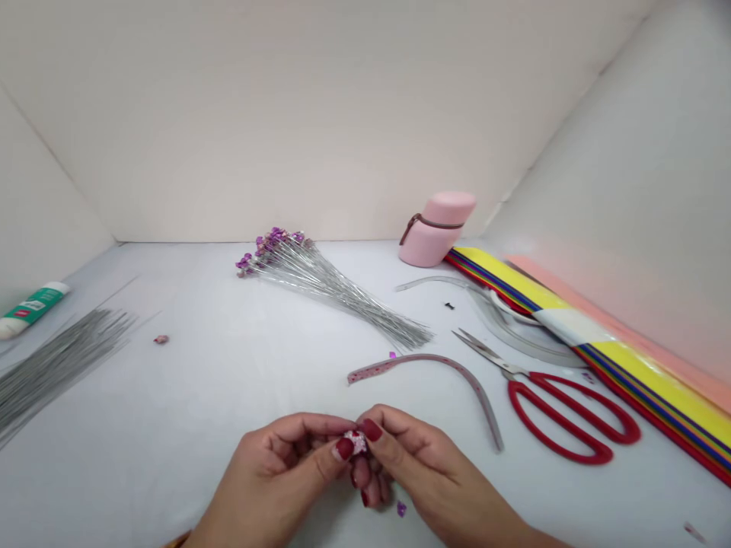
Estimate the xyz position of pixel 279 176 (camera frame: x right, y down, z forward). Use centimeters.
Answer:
(-48.0, -74.2, 126.9)

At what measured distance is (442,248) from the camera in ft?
1.59

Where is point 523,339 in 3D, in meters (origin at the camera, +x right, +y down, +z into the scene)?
(0.195, 0.114, 0.381)

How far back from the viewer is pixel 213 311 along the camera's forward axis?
0.29 m

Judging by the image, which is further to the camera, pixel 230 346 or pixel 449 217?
pixel 449 217

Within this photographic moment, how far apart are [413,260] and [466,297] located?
0.392 ft

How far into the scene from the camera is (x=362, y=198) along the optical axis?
1.05 m

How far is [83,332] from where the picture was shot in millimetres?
212

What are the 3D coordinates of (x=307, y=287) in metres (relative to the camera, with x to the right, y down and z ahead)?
(-0.090, 0.029, 0.364)

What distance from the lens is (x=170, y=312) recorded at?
0.27 metres

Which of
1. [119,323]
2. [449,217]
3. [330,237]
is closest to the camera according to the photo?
[119,323]

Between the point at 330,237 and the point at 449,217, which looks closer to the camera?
the point at 449,217

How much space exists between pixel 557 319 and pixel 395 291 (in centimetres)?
20.0

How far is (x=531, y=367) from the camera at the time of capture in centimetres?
34.6

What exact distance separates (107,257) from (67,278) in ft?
0.26

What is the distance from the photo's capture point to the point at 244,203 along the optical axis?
2.959 feet

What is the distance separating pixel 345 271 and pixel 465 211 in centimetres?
22.1

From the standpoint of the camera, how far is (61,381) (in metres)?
0.17

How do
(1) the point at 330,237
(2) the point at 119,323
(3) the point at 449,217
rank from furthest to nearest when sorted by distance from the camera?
(1) the point at 330,237 > (3) the point at 449,217 > (2) the point at 119,323

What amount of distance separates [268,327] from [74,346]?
0.779ft

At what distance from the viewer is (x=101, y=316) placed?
0.773ft

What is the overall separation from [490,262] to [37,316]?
717 mm
